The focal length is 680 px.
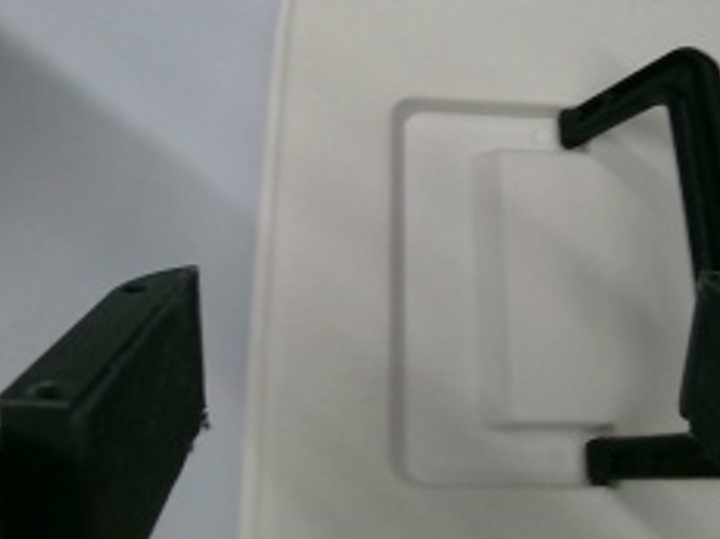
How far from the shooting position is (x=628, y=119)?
205mm

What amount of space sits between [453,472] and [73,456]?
0.420ft

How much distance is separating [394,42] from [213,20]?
0.069 meters

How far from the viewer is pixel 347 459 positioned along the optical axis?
6.83 inches

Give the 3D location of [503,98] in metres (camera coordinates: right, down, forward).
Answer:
(0.045, -0.053, 0.208)

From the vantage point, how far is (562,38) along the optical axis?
216 mm

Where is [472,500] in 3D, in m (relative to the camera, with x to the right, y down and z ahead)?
(0.029, 0.058, 0.172)

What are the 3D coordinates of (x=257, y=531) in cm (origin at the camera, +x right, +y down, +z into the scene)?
(-2.5, 6.4, 16.7)

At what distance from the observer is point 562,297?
189mm

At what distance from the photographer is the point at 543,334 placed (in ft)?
0.609

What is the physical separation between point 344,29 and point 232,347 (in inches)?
4.11

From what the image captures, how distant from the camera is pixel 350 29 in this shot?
0.211 meters

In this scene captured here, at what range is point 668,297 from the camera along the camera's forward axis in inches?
7.50

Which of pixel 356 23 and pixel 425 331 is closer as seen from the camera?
pixel 425 331

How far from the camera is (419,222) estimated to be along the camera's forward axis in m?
0.198

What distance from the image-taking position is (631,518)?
0.173m

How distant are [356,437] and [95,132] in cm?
13.1

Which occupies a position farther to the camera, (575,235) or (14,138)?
(14,138)

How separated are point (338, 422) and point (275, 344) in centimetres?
2.6

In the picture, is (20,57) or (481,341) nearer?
(481,341)
